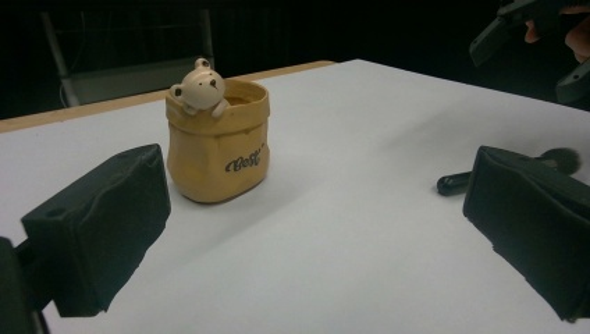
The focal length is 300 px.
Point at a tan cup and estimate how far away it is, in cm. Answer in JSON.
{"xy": [217, 152], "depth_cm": 21.1}
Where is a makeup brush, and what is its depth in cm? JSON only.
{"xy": [560, 157], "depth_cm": 29.7}
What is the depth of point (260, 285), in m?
0.171
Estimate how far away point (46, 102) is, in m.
1.478
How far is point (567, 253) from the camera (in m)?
0.061
